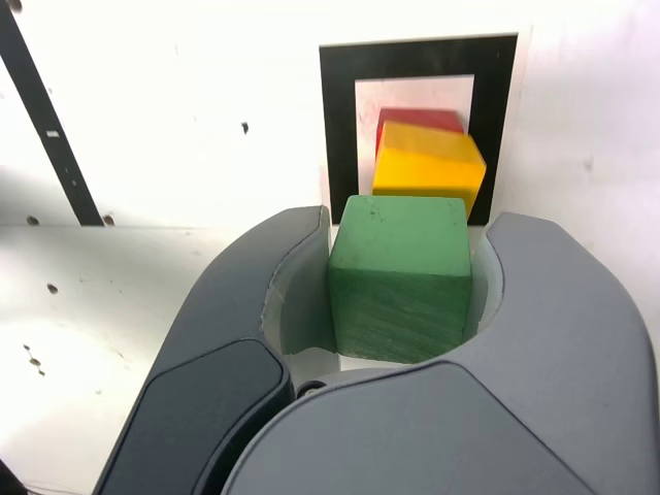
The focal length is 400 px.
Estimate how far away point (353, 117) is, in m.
0.23
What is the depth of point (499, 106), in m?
0.21
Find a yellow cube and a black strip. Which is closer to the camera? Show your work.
Yellow cube: at (420, 160), depth ≈ 15.2 cm
Black strip: at (17, 57), depth ≈ 23.5 cm
Compare the depths: 15.2 < 23.5
Closer: yellow cube
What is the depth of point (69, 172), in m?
0.27
